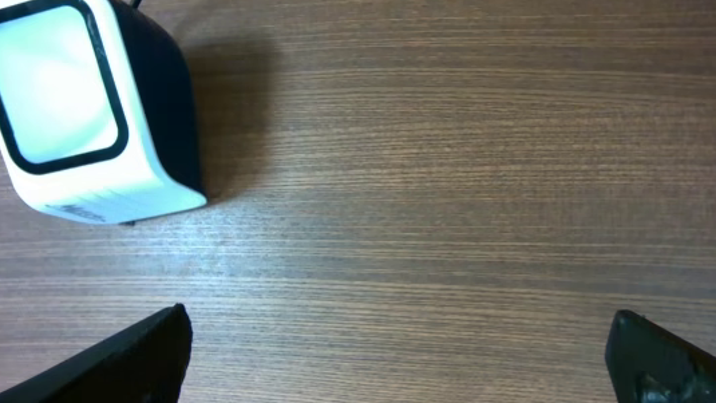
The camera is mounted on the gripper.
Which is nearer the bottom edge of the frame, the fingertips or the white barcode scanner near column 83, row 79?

the fingertips

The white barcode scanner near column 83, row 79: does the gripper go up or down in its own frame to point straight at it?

up

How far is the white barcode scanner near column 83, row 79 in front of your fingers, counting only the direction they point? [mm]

147

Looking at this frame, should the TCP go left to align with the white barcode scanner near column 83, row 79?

yes

